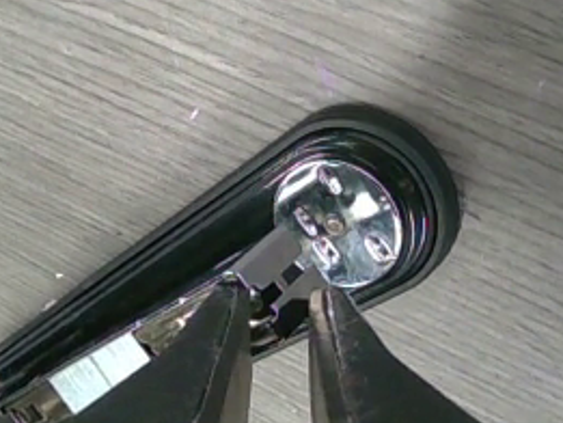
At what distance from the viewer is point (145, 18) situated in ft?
0.616

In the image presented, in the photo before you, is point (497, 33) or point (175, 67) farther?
point (175, 67)

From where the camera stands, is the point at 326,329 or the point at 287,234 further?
the point at 287,234

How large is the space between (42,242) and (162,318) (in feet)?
0.176

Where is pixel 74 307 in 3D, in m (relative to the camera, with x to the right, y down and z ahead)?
(-0.056, 0.026, 0.230)

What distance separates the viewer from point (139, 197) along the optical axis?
21.0 cm

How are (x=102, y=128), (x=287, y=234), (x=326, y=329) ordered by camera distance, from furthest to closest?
(x=102, y=128), (x=287, y=234), (x=326, y=329)

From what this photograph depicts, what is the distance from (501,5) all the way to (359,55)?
0.030m

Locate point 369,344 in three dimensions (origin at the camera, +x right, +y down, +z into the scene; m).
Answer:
(0.012, 0.017, 0.110)

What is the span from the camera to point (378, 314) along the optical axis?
7.61 inches

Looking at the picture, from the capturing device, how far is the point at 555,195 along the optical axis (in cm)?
16.4

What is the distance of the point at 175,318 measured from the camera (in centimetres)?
19.5

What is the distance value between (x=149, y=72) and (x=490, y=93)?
7.7 centimetres

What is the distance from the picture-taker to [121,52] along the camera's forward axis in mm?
194

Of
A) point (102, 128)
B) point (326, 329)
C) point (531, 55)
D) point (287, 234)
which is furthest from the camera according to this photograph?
point (102, 128)

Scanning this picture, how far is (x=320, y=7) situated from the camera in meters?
0.169

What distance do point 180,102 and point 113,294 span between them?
0.188 feet

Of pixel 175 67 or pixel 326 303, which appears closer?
pixel 326 303

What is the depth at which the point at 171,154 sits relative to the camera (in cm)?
20.0

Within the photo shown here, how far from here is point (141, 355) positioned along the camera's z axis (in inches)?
7.85

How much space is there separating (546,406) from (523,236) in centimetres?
4.1

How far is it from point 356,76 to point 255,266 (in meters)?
0.045

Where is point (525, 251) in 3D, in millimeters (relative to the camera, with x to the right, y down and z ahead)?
(49, 8, 171)
